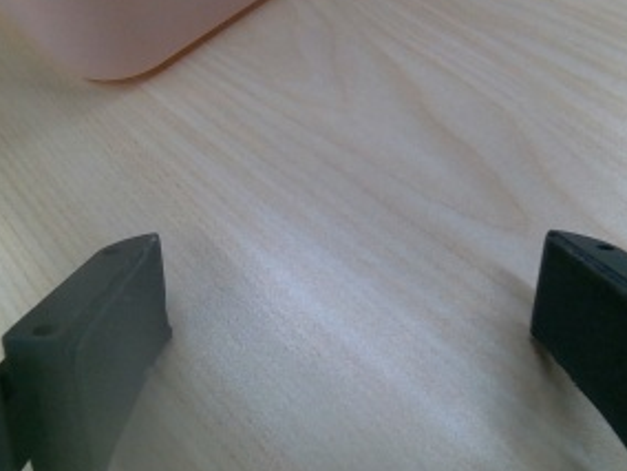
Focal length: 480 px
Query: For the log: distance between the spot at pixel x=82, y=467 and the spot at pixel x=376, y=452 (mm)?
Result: roughly 54 mm
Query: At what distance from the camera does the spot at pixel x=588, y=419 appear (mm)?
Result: roughly 95 mm
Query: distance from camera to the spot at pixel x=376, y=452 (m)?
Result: roughly 0.092 m
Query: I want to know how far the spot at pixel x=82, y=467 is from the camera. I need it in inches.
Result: roughly 2.4 in
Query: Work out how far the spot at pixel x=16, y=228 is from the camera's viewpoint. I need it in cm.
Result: roughly 11.6 cm
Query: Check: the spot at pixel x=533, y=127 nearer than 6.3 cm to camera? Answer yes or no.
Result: no
